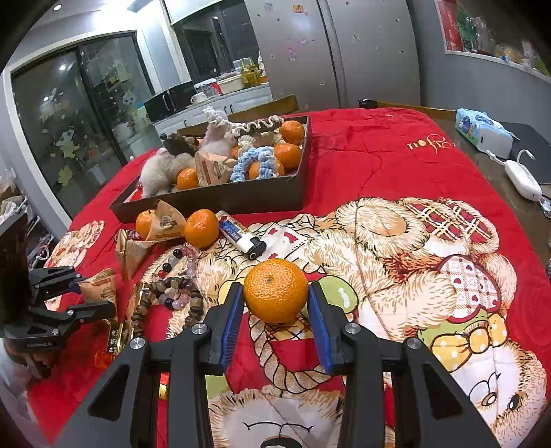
[request] Check this for me: is the orange near column 276, row 285 wider than 5 cm? Reply YES or NO.
[reply] NO
[request] Hey, how would you shift the dark tray near column 280, row 193 so it ends up where the orange near column 276, row 285 is? Use the camera's left/right, up/down and forward/back.
[reply] 0.4 cm left, 6.6 cm down, 9.1 cm back
